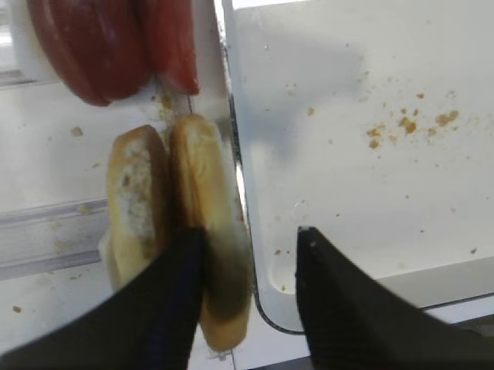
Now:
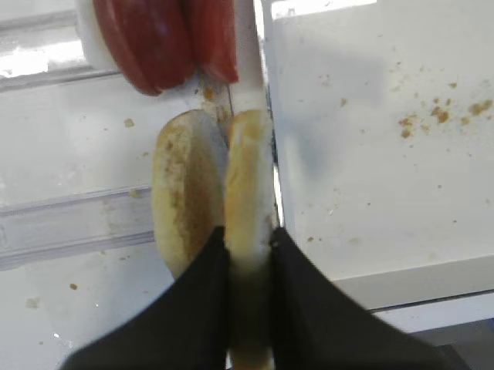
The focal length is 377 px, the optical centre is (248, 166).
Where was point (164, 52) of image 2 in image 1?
[113, 60]
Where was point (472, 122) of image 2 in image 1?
[439, 133]
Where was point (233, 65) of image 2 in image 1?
[193, 77]
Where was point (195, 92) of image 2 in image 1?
[152, 98]
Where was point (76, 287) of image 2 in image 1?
[19, 310]
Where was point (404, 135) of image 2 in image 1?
[371, 145]
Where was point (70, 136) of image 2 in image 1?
[8, 147]
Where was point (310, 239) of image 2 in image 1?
[278, 252]
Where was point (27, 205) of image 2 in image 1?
out of view
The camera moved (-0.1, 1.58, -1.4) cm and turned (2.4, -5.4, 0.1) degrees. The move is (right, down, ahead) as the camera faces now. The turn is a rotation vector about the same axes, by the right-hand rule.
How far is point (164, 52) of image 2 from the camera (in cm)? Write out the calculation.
Match in image 1: (113, 60)
Lens distortion: small
With the camera's turn undone = (113, 60) rotated by (-2.4, 5.4, -0.1) degrees = (153, 80)
Disparity in y = 80 - 52 = 28 px
Pixels from centre = 80 - 166 = -86 px
Depth = (focal length * move down - pixels from centre * move ahead) / disparity = (377 * 1.58 - (-86) * (-1.4)) / 28 = (595.66 - 120.4) / 28 = 475.26 / 28 = 17.0 cm
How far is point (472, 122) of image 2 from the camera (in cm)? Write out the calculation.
Match in image 1: (439, 133)
Lens distortion: small
With the camera's turn undone = (439, 133) rotated by (-2.4, 5.4, -0.1) degrees = (485, 147)
Disparity in y = 147 - 122 = 25 px
Pixels from centre = 147 - 166 = -19 px
Depth = (focal length * move down - pixels from centre * move ahead) / disparity = (377 * 1.58 - (-19) * (-1.4)) / 25 = (595.66 - 26.6) / 25 = 569.06 / 25 = 22.8 cm
